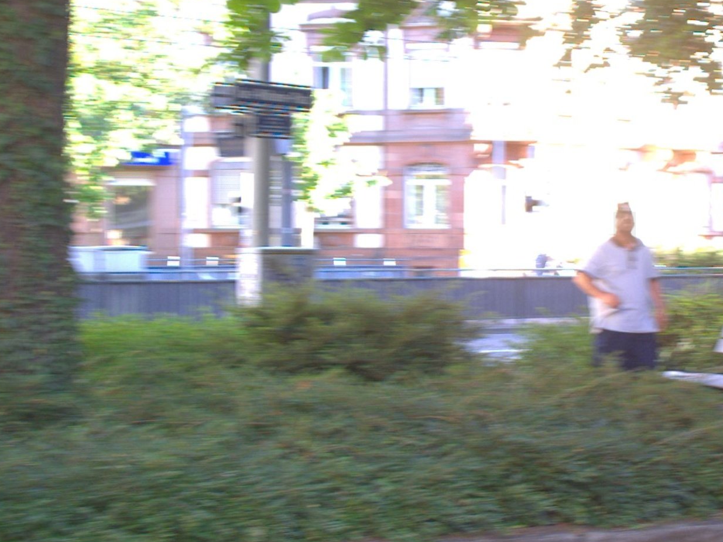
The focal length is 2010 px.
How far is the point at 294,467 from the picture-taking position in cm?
920

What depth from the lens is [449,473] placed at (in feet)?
30.1

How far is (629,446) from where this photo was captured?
9.66m

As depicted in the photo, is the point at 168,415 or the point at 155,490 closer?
the point at 155,490

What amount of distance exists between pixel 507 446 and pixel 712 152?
58.7 metres

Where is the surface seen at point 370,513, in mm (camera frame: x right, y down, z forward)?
(41, 1070, 8916)

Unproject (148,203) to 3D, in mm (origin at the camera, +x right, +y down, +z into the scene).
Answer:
(-7757, -2420, 73214)

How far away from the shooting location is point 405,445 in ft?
31.4

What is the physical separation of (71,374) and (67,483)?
2250 millimetres

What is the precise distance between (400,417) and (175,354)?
3089mm

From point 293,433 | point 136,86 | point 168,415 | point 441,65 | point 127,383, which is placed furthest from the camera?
point 441,65

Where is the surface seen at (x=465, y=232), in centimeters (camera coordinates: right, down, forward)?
(327, -118, 6271)

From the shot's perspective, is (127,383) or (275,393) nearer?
(275,393)

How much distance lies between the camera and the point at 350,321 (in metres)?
13.9

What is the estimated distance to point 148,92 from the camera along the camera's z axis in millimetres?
47347

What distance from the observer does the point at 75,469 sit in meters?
8.92

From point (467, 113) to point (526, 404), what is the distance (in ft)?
173

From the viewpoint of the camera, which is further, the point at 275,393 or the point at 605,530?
the point at 275,393

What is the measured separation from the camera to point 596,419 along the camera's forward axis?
1046 centimetres

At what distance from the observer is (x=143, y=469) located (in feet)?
28.6

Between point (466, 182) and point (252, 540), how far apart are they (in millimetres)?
54151

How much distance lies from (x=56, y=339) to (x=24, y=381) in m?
0.41

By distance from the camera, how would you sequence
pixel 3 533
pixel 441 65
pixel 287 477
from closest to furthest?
pixel 3 533 → pixel 287 477 → pixel 441 65
